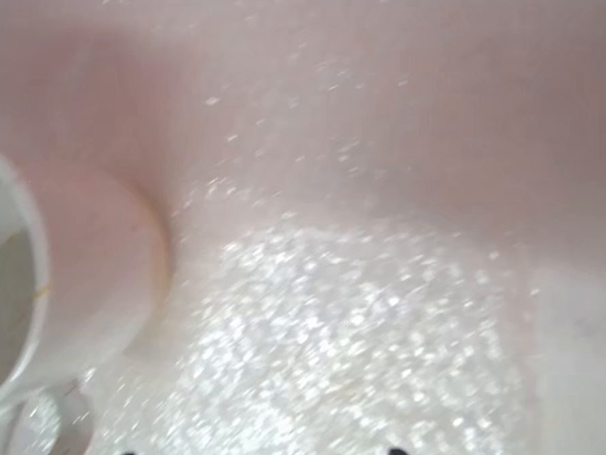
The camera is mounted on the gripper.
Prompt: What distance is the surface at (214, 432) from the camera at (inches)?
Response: That's 8.7 in.

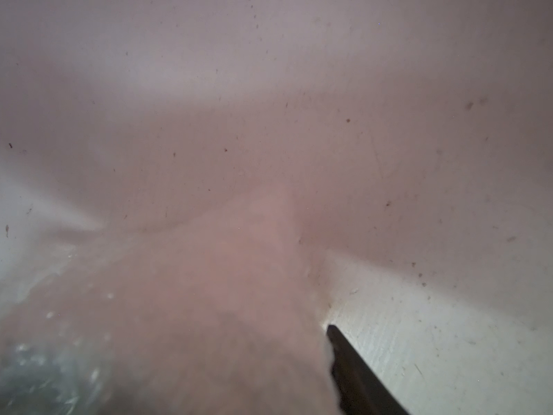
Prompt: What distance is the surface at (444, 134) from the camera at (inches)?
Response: That's 4.8 in.

